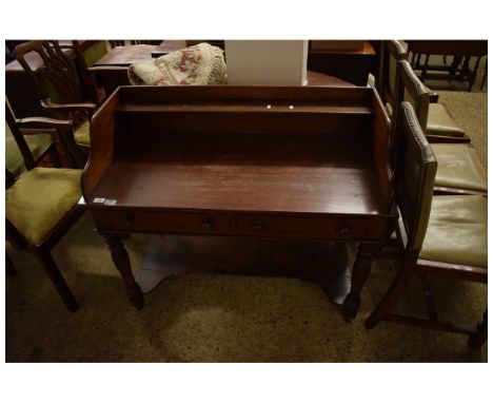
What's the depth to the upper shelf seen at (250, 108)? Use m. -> approx. 1.774m
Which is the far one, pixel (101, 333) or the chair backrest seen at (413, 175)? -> pixel (101, 333)
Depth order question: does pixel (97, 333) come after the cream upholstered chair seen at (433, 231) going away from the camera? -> yep
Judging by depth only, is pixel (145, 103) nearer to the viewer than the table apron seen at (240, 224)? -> nope
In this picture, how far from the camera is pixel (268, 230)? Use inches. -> approx. 63.1in
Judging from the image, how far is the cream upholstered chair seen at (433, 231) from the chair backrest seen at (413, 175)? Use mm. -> approx. 323mm
